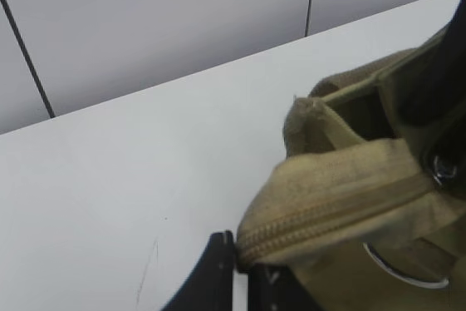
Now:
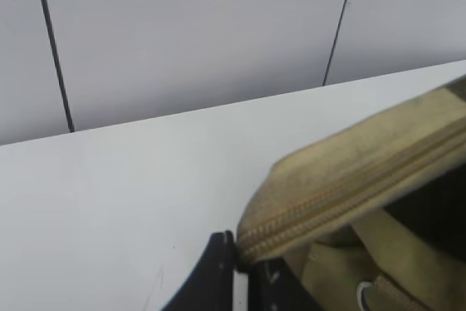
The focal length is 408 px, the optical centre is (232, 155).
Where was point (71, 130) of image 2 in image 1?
[51, 114]
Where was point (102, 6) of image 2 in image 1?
out of view
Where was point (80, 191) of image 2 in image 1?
[66, 175]
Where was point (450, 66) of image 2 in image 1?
[434, 1]
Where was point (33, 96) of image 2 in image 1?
[4, 85]
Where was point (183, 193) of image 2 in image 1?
[171, 164]
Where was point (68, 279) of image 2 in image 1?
[63, 263]
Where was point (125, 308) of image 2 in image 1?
[123, 284]
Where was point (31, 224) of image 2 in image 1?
[20, 213]
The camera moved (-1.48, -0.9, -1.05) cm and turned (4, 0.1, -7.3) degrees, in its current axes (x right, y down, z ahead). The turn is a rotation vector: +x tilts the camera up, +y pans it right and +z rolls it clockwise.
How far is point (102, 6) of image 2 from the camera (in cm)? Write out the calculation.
Match in image 1: out of view, so can't triangulate
Depth by eye ≈ 41.7 cm
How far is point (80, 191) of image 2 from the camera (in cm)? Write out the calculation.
Match in image 1: (66, 175)
Lens distortion: small
With the camera's turn undone = (66, 175) rotated by (-4, -0.1, 7.3) degrees = (61, 182)
Shift in x = 61 − 80 = -19 px
Pixels from centre = 61 − 232 = -171 px
Depth = (focal length × move right − pixels from centre × move ahead) / shift = (408 × (-1.48) − (-171) × (-1.05)) / (-19) = (-603.84 − 179.55) / (-19) = -783.39 / (-19) = 41.2 cm
